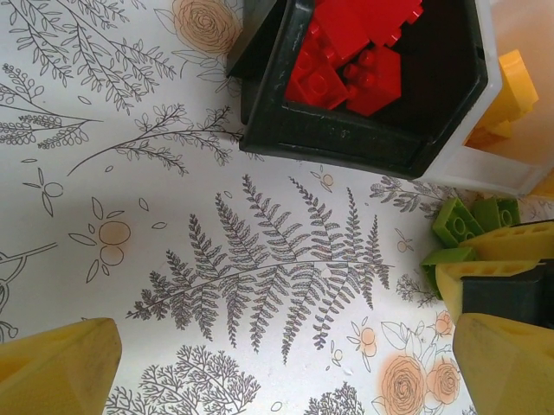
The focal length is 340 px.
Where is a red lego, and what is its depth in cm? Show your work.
Position in the image: (374, 78)
Edges: (371, 49), (373, 112)
Apparent size = √((373 - 371)² + (112 - 49)²) = 63 px
Physical size ≈ 4.1 cm
Distance from the camera = focal length × physical size / apparent size = 340 × 4.1 / 63 = 22.1 cm
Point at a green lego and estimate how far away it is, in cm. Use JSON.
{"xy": [454, 225], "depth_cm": 25.5}
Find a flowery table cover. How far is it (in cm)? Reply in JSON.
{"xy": [260, 284], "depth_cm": 18.0}
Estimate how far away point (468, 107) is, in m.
0.184
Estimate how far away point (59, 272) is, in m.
0.138
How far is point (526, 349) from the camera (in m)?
0.069
